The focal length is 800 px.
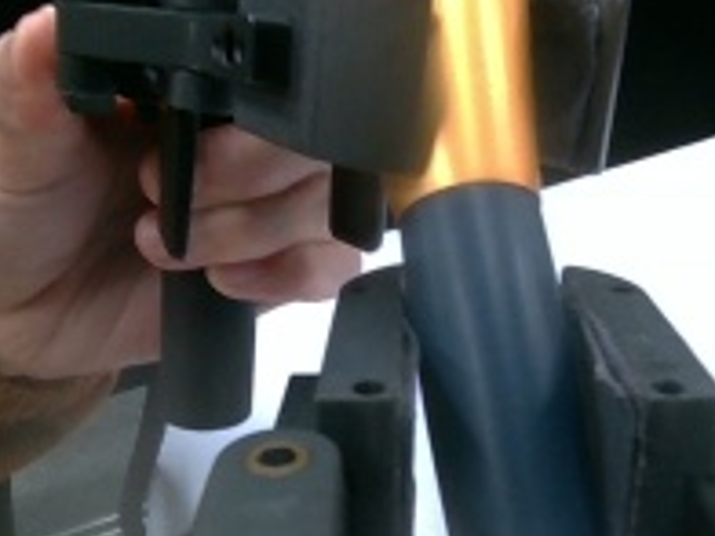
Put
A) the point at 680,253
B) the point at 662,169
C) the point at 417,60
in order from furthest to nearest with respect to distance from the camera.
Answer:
the point at 662,169
the point at 680,253
the point at 417,60

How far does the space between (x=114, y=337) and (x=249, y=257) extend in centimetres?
5.7

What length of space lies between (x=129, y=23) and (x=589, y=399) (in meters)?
0.085

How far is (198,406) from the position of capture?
0.202m

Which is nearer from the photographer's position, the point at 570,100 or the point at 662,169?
the point at 570,100

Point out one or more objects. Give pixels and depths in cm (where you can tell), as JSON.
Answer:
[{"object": "dark handle", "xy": [483, 326], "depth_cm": 8.1}, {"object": "copper ferrule", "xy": [446, 12]}]

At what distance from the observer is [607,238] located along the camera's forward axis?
44.5 cm

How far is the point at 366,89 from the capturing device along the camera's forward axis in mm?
86

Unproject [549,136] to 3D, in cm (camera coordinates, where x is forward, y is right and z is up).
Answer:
(9.8, 2.4, 1.6)

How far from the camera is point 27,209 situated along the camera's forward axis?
18.0 cm

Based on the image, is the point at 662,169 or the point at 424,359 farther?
the point at 662,169

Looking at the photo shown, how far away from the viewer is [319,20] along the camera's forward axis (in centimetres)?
8.6

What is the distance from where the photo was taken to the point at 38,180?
0.575 ft

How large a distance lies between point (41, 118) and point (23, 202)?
2.7cm

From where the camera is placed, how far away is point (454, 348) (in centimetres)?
8.3

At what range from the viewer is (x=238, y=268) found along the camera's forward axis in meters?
0.182

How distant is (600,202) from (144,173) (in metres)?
0.377

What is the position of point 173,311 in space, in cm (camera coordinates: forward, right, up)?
(19.5, -4.4, -1.1)
